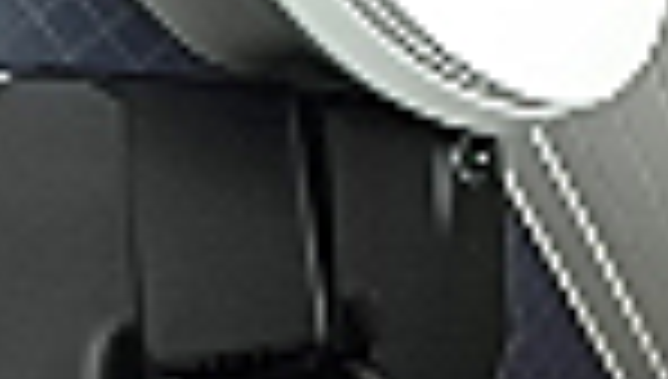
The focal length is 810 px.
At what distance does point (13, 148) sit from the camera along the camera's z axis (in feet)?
1.996

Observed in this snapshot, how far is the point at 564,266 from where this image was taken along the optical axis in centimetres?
129.9

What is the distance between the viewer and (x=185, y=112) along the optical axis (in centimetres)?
73.5

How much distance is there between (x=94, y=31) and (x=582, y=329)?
3.021 ft

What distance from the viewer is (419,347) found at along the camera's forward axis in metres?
0.791

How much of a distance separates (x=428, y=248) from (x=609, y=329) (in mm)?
662

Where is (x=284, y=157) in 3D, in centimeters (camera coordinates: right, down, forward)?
(-4.5, -2.9, 77.6)

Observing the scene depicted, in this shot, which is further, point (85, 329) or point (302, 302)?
point (302, 302)

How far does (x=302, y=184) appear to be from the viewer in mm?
778

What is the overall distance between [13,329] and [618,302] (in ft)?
3.131

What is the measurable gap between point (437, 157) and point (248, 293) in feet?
0.787

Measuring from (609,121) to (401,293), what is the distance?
1.374 feet

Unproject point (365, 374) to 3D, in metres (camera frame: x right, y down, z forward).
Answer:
(0.028, 0.157, 0.677)

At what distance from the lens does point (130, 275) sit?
0.640 meters

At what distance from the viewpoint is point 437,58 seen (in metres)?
0.603

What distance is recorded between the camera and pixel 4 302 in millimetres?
590

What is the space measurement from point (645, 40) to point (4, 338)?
56.0cm

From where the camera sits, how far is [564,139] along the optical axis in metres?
1.108

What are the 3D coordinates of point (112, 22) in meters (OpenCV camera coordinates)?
(-0.239, -0.181, 0.924)

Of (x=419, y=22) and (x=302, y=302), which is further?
(x=302, y=302)
